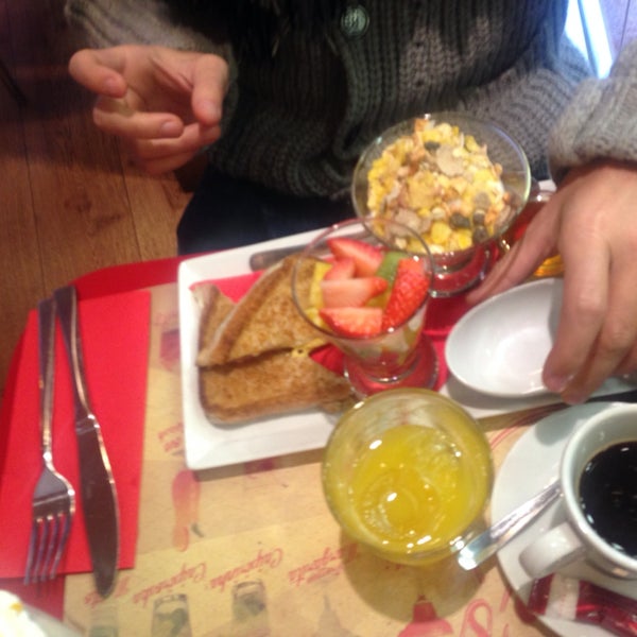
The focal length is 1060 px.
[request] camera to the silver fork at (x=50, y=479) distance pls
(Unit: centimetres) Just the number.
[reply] 69
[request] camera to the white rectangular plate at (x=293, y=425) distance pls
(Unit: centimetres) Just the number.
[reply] 68
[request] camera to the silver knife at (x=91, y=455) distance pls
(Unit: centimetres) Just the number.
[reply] 69
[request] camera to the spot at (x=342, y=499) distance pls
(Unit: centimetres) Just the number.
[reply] 61
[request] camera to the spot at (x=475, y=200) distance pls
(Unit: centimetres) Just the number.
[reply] 72
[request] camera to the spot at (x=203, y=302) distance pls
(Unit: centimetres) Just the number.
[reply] 74
